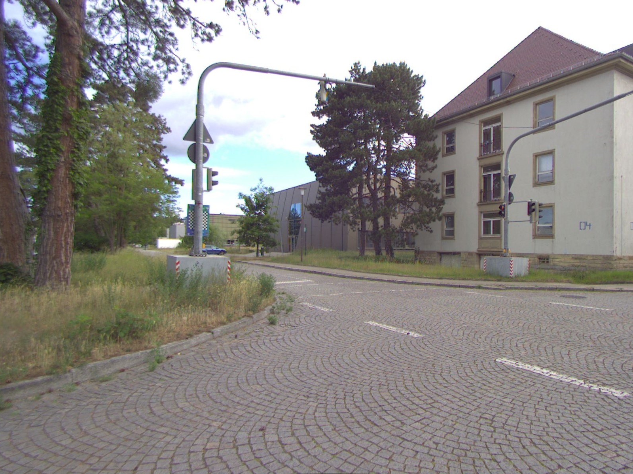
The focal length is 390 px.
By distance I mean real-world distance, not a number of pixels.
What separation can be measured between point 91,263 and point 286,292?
629cm

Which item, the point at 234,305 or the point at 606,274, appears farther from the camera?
the point at 606,274

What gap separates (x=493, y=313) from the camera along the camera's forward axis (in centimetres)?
812

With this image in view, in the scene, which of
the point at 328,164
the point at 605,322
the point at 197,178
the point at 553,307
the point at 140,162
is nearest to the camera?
the point at 605,322

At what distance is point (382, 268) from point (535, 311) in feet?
39.8

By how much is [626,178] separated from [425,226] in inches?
604

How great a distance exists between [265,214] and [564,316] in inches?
1258

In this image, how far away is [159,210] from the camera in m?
36.2

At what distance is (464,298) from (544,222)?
73.2ft

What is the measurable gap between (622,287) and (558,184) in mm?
11979

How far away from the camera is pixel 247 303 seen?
8.22 m

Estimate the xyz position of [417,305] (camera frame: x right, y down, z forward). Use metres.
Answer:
(2.39, 1.58, 9.14)

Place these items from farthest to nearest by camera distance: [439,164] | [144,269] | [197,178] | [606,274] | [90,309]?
[439,164]
[606,274]
[144,269]
[197,178]
[90,309]

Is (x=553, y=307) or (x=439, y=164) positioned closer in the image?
(x=553, y=307)

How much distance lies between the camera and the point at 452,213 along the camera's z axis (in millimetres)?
32507

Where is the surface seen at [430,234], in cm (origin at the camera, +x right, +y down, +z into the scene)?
(1031, -27, 3474)

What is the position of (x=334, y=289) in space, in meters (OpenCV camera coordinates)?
(0.58, 1.61, 12.32)

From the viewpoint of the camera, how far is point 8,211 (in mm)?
9171

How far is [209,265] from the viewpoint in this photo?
10.4 metres

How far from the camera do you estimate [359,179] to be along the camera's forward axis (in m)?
29.7

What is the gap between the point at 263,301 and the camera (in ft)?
29.1

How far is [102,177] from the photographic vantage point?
1400 inches

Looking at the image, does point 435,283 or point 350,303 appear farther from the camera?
point 435,283
